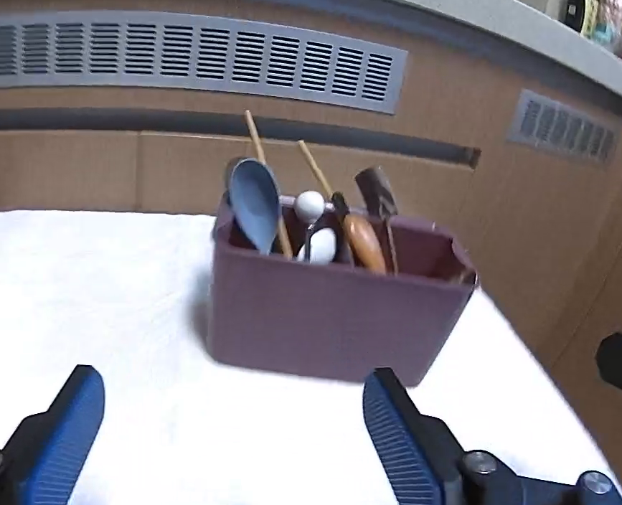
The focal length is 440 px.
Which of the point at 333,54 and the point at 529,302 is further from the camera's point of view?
the point at 529,302

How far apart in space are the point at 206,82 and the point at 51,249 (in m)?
0.234

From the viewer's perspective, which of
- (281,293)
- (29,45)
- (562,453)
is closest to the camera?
(281,293)

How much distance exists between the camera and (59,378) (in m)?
0.260

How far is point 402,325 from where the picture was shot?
299 millimetres

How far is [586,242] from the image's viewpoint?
0.755 metres

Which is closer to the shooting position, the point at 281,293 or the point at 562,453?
the point at 281,293

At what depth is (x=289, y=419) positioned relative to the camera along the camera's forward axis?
290 millimetres

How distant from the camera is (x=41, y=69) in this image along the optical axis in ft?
1.186

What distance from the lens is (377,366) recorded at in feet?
1.052

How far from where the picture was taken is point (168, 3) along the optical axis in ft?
1.217

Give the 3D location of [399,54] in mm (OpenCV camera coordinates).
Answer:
(109, -225, 468)

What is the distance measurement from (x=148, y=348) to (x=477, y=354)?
296mm

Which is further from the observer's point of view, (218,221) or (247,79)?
(247,79)

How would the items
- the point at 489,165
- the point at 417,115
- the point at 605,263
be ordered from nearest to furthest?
the point at 417,115
the point at 489,165
the point at 605,263

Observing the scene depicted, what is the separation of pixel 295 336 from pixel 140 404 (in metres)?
0.116

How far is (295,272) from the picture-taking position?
10.68 inches

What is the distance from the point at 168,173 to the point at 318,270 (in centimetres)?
27.6

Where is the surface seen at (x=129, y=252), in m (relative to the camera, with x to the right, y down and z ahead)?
(-0.177, 0.000, 0.406)

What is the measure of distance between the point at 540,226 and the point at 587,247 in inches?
7.32

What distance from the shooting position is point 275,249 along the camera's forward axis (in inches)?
13.23

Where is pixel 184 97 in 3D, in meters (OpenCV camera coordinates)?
(-0.128, -0.163, 0.429)

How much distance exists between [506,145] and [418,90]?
174 millimetres
